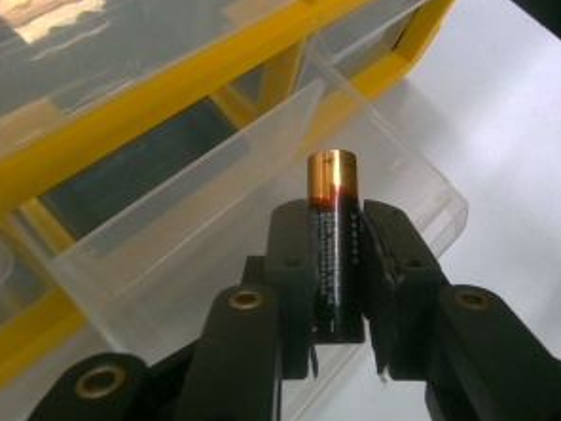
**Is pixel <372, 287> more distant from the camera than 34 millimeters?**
yep

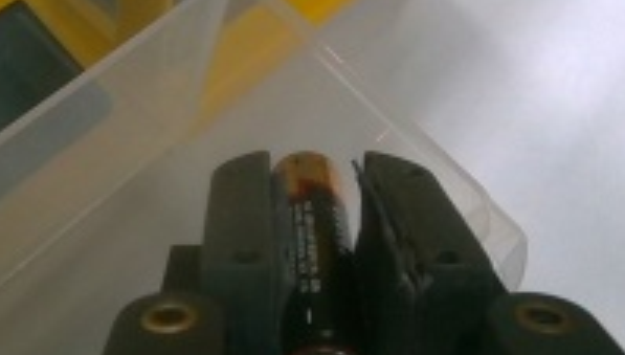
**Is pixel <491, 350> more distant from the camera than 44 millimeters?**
yep

